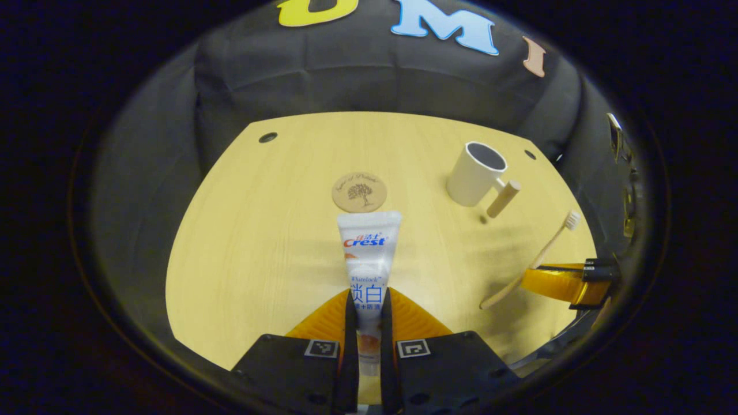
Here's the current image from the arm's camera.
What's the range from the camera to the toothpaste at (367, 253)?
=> Close to 12.3 cm.
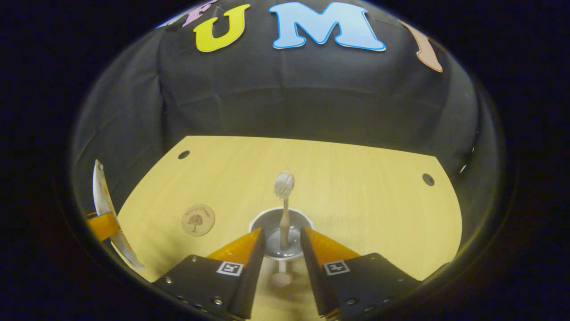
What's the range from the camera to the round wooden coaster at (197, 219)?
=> Close to 26.1 cm.
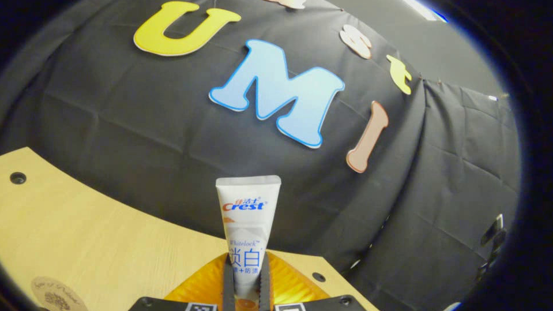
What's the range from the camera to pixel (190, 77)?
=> Close to 53.3 cm.
